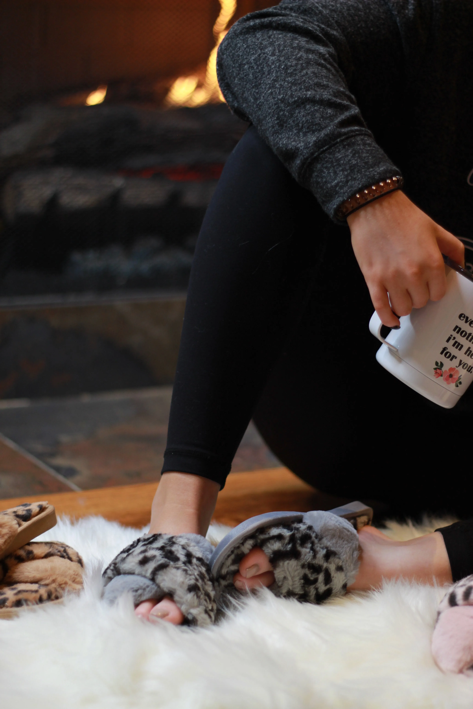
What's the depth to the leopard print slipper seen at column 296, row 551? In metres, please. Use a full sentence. From where the picture was taken, the leopard print slipper seen at column 296, row 551 is about 1.029 m away.
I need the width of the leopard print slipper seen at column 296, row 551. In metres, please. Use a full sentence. The leopard print slipper seen at column 296, row 551 has a width of 0.098 m.
